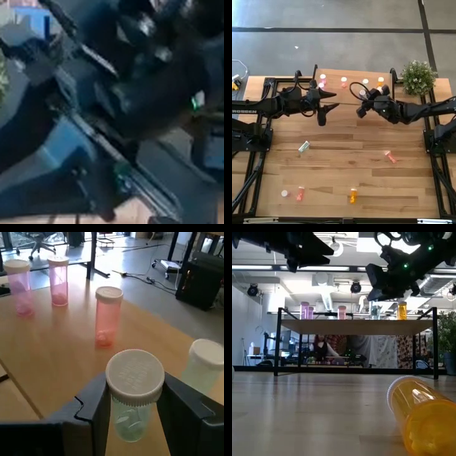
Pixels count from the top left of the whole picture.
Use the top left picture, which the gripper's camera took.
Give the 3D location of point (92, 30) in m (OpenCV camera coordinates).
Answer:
(-0.010, -0.038, 0.237)

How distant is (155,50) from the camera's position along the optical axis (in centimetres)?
25.4

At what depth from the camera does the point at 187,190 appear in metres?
0.261

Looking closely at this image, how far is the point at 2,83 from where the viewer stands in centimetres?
51.6

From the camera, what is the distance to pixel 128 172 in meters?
0.250

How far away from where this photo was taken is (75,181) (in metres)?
0.250

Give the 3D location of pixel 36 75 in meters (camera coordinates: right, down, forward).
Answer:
(-0.043, -0.020, 0.275)

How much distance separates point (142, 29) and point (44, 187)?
9.2cm

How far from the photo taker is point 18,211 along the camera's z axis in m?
0.248

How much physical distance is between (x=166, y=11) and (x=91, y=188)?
96 millimetres

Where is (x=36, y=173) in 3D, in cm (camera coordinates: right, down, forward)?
(-3.8, 3.1, 24.5)

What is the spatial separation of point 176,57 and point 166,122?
0.109 ft

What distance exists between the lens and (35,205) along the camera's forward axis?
0.249 m

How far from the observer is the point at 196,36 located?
255 mm

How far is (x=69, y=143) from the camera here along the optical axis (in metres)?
0.249
